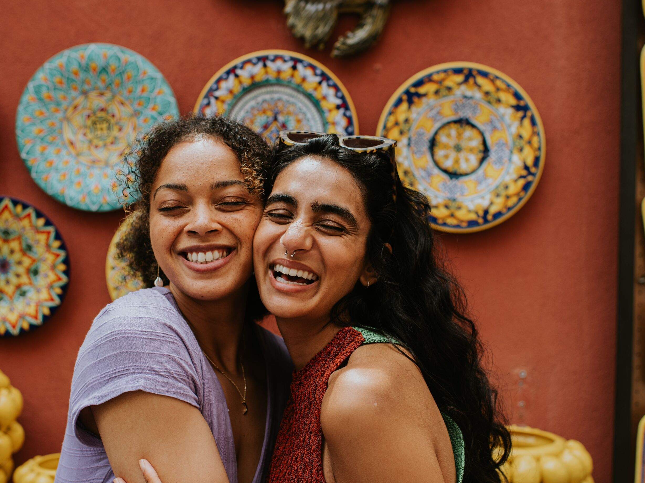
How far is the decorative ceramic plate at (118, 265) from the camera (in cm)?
251.2
